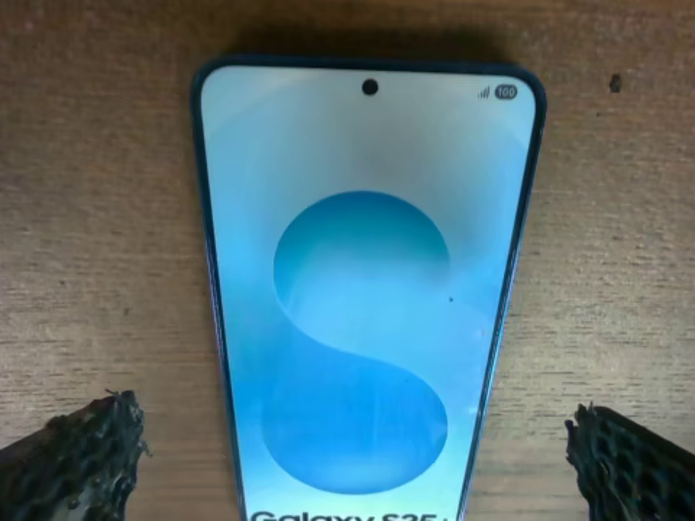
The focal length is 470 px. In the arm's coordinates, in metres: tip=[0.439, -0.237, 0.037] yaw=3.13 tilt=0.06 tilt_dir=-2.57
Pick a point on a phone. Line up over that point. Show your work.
Phone: at (367, 157)
Where the gripper would land: (355, 339)
Gap right in the image ≈ 0.002 m
Gap up in the image ≈ 0.049 m
Image right, in the arm's axes = (cos(yaw), sin(yaw)) = (cos(3.13), sin(3.13)) = (-1.000, 0.012)
Image up, in the arm's axes = (-sin(yaw), cos(yaw)) = (-0.012, -1.000)
Move = gap right × image right + gap up × image up = 0.002 × (-1.000, 0.012) + 0.049 × (-0.012, -1.000) = (-0.003, -0.049) m
Goal = tip + move = (0.439, -0.237) + (-0.003, -0.049) = (0.436, -0.286) m
Distance to move = √((-0.003)² + (-0.049)²) = 0.049 m
Lined up to begin with (within 0.02 m)? 0.049 ≥ 0.02, so no
